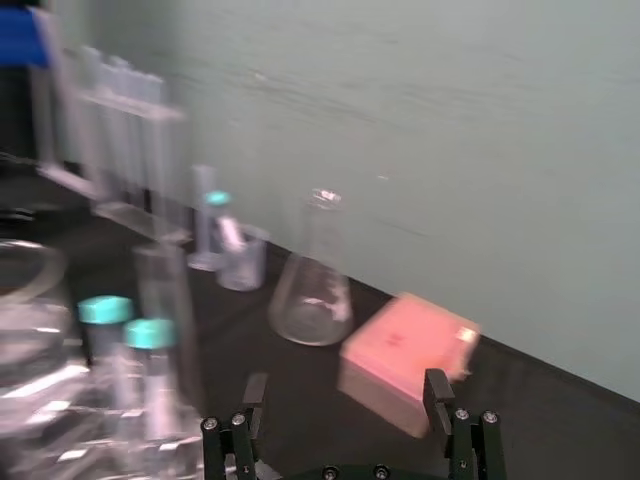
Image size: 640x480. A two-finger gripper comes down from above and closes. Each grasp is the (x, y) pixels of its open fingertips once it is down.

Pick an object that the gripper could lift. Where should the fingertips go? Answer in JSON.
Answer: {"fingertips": [[76, 338], [176, 334]]}

